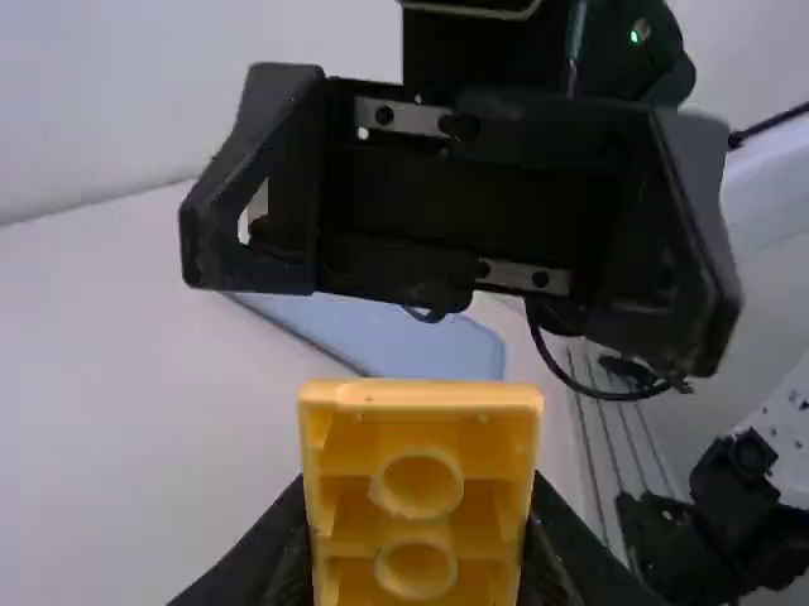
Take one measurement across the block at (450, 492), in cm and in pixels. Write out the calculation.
Actual size ≈ 3.3 cm
Edge pixels: (304, 492), (531, 492)
Size in pixels = 531 − 304 = 227 px
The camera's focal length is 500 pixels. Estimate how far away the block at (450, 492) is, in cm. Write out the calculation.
Distance from the camera = focal length × actual size ÷ size in pixels = 500 × 3.3 ÷ 227 = 7.3 cm
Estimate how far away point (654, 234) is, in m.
0.120
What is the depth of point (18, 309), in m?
0.403
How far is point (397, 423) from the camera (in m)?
0.068
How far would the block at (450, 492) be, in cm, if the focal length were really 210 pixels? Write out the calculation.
Distance from the camera = focal length × actual size ÷ size in pixels = 210 × 3.3 ÷ 227 = 3.1 cm
